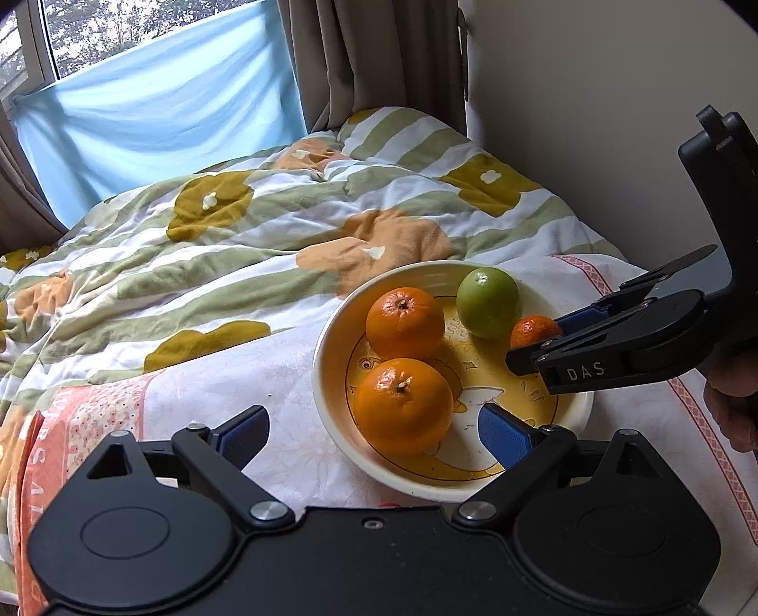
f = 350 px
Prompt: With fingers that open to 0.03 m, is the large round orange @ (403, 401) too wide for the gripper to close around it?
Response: yes

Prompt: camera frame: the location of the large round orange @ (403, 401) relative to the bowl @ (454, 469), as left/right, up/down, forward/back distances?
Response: left by 0.036 m, up by 0.051 m, back by 0.018 m

